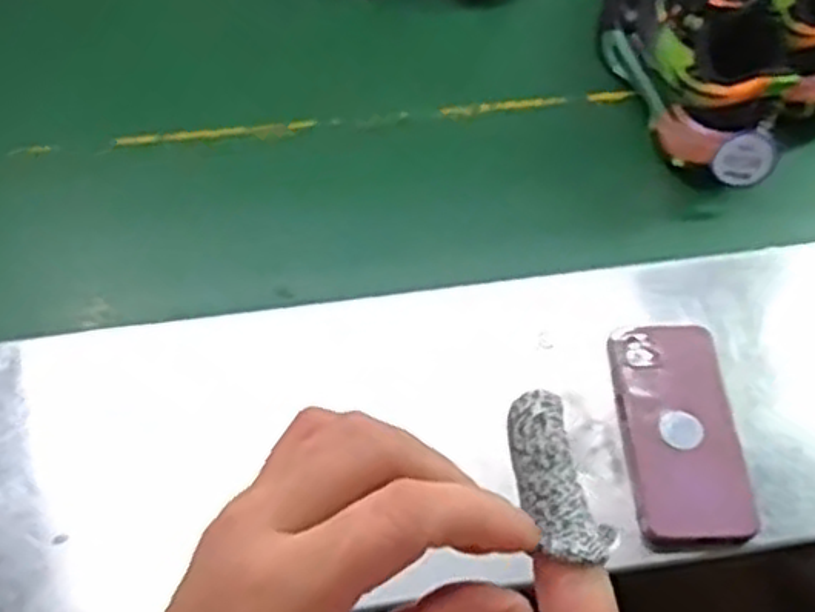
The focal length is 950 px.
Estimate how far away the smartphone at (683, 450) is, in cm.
67.0
